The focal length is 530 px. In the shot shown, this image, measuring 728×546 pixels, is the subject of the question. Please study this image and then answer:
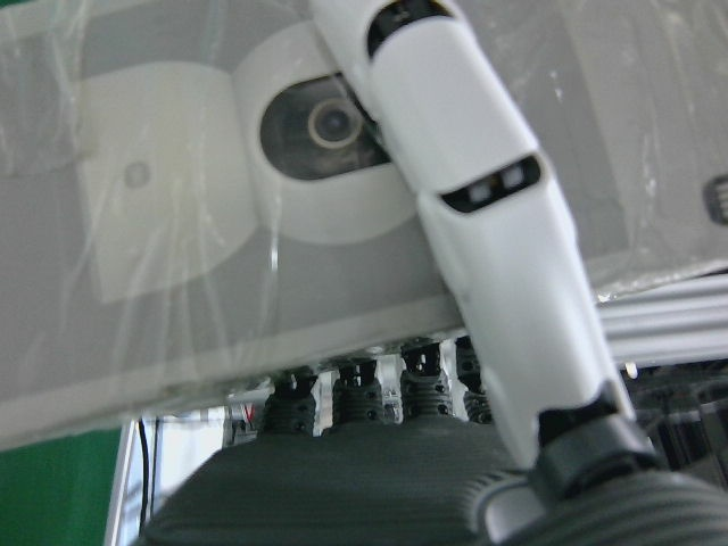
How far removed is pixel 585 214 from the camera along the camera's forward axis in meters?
0.101

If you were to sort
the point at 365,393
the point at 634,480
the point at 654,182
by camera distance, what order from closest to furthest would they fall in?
1. the point at 634,480
2. the point at 654,182
3. the point at 365,393

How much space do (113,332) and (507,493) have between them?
0.082m

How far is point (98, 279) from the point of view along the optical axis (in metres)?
0.110

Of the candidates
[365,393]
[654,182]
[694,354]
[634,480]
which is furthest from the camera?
[694,354]

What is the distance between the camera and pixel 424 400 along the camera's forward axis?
176 mm

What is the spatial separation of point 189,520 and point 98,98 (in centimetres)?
9.0

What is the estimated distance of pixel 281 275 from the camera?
104 millimetres

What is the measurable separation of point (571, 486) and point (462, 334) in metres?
0.042

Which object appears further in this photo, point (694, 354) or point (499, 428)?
point (694, 354)

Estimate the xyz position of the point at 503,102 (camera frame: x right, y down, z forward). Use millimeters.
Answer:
(22, -27, 83)

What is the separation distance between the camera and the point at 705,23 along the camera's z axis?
107mm

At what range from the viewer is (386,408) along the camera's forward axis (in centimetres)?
20.6

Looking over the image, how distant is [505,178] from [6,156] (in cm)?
10.8

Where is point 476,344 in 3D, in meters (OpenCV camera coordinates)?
(0.018, 0.011, 0.085)

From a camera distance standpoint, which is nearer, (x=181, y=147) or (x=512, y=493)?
(x=512, y=493)

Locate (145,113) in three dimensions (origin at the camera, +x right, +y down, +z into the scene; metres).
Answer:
(-0.047, -0.035, 0.114)

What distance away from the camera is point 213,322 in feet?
0.348

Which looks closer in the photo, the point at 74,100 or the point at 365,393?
the point at 74,100

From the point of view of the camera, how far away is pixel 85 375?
0.108 meters

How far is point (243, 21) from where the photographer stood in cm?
11.3

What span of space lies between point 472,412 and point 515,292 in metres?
0.098

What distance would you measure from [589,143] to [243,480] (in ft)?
0.298
